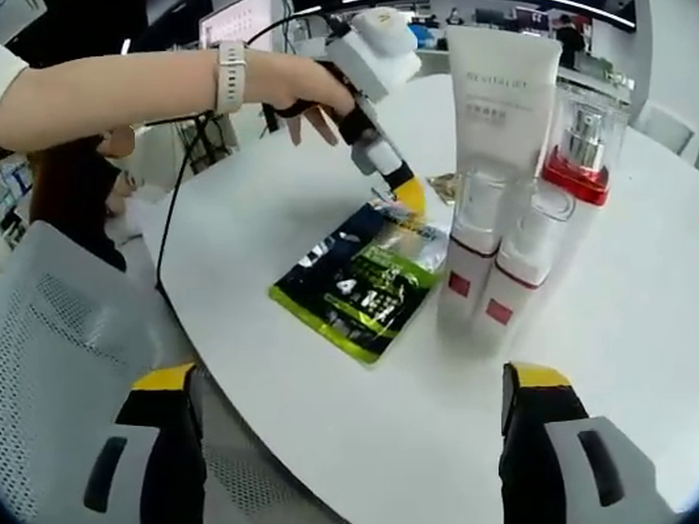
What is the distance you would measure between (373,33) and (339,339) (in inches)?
9.39

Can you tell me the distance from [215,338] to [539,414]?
23.2 centimetres

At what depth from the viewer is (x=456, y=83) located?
116 mm

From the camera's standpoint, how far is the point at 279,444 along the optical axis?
0.489ft

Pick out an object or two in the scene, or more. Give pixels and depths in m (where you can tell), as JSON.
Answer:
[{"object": "watch", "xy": [229, 75], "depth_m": 0.151}, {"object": "red collar", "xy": [575, 180], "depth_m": 0.092}, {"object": "tall white tube", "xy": [500, 101], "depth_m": 0.105}, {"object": "white table", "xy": [669, 324]}, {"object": "grey mesh chair", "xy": [54, 350]}]

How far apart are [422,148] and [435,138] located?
0.05m

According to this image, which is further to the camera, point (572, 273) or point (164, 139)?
point (164, 139)

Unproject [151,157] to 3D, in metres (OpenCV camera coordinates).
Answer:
(-1.200, -0.607, 1.270)

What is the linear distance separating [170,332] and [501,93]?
0.32 metres

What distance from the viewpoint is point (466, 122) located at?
0.12m

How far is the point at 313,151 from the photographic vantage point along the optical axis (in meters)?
0.45

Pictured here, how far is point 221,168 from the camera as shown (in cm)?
47.2

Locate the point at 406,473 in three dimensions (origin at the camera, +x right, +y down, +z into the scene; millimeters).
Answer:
(33, 127, 127)

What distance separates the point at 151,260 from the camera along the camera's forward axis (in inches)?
12.10

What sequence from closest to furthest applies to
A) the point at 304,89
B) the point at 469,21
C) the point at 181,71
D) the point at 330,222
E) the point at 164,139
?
the point at 181,71
the point at 304,89
the point at 330,222
the point at 164,139
the point at 469,21

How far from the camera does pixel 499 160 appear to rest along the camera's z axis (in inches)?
4.83

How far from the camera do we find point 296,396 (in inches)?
6.83
